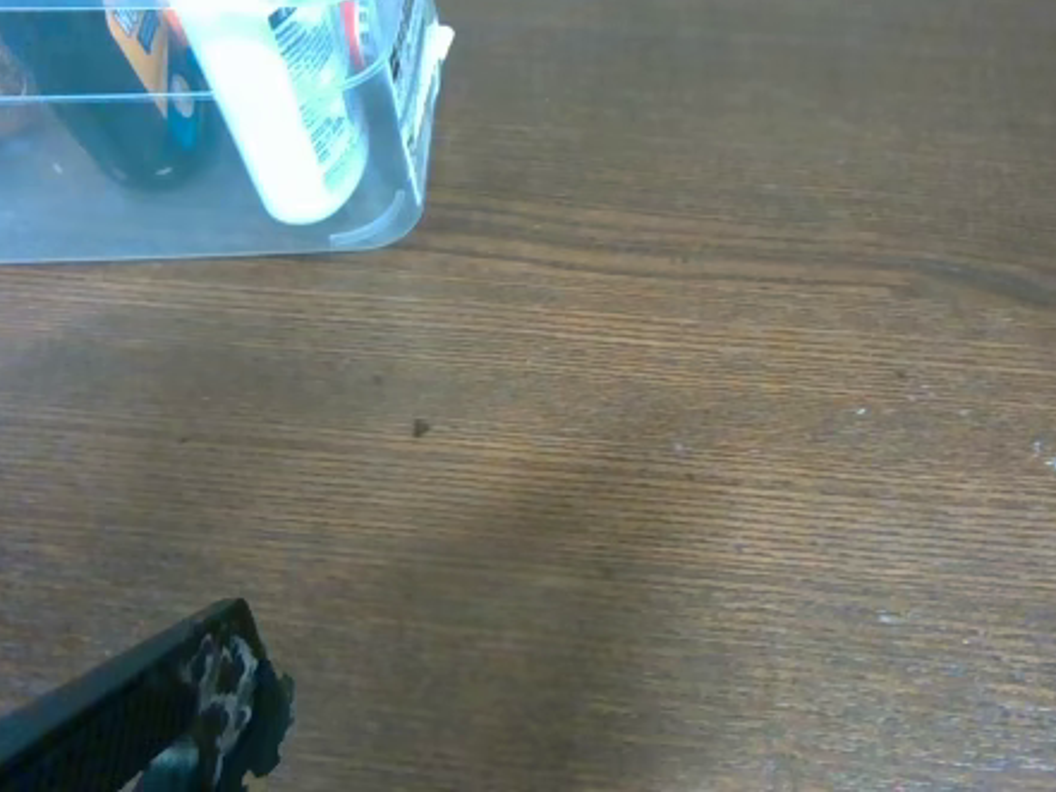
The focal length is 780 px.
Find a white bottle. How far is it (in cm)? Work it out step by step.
Pixel: (271, 51)
Endpoints: (209, 81), (349, 49)
Apparent size = √((349 − 209)² + (81 − 49)²) = 144 px
Physical size ≈ 3.6 cm
Depth = focal length × physical size ÷ apparent size = 780 × 3.6 ÷ 144 = 19.5 cm
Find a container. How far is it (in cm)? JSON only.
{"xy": [140, 111], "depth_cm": 19.9}
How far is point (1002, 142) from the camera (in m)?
0.298
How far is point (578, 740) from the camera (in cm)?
17.6
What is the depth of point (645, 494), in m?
0.211
